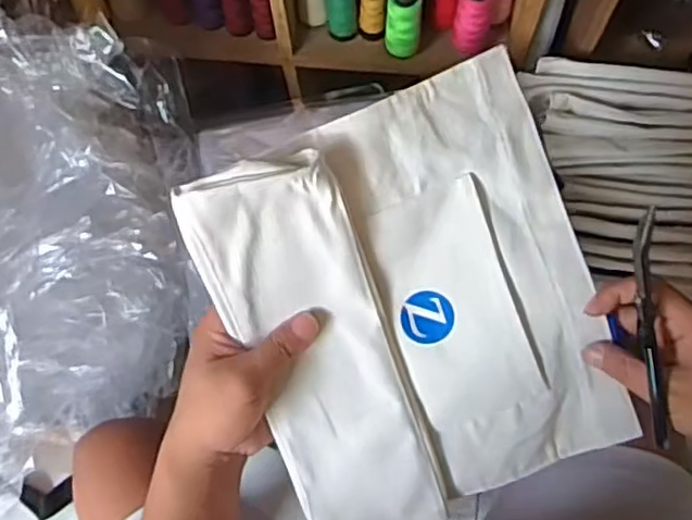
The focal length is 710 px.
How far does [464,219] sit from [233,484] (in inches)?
9.33

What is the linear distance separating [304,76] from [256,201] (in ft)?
2.365

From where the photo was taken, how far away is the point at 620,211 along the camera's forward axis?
931 mm

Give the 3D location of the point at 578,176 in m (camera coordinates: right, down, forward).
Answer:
(0.317, -0.113, 0.943)

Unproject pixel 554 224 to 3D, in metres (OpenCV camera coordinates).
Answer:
(0.140, -0.024, 0.465)

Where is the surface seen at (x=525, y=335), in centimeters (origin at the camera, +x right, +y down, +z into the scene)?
(12.1, 5.1, 46.8)

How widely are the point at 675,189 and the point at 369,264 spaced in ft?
2.130

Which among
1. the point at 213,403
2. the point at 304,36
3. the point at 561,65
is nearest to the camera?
the point at 213,403

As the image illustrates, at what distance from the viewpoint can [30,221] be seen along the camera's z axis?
80.4 cm

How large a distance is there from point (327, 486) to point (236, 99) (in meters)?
1.009

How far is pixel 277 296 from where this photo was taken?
1.518ft

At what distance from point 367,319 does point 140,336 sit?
0.463m

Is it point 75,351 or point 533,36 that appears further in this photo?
point 533,36

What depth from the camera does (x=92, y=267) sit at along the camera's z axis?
853mm

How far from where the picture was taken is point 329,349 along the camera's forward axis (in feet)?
1.567

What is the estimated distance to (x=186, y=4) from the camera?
3.331 feet

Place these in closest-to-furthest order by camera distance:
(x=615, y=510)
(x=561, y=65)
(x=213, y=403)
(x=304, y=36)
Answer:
(x=213, y=403) < (x=615, y=510) < (x=561, y=65) < (x=304, y=36)

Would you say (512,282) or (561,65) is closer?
(512,282)

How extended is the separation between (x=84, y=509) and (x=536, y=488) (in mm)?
451

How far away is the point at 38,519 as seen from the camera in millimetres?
1152

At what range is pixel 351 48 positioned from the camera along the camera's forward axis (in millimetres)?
1060

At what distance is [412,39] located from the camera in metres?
1.002

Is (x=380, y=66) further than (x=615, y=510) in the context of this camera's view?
Yes
